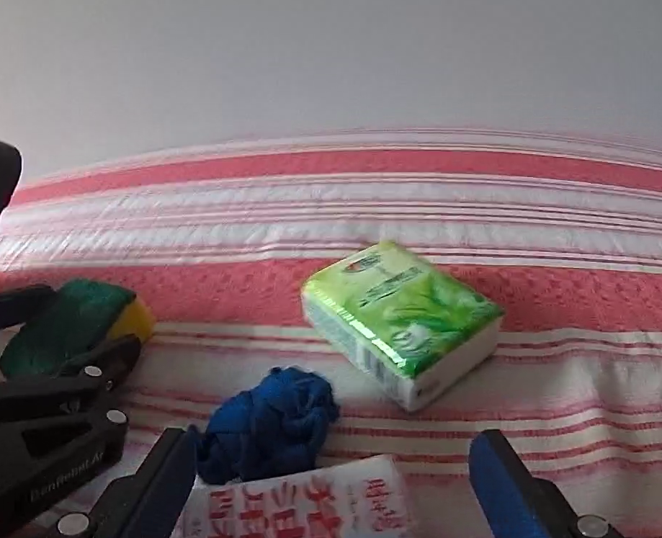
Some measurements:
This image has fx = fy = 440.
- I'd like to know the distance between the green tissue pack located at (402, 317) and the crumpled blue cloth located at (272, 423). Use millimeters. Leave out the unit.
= 55
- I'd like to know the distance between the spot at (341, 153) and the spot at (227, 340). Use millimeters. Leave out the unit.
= 202
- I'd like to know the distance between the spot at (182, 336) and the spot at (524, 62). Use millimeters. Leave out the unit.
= 333
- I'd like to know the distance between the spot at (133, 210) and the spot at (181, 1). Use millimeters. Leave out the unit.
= 180
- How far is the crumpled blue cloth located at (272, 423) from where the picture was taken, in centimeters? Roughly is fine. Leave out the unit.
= 14
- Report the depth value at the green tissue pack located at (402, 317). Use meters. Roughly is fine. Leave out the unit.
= 0.15
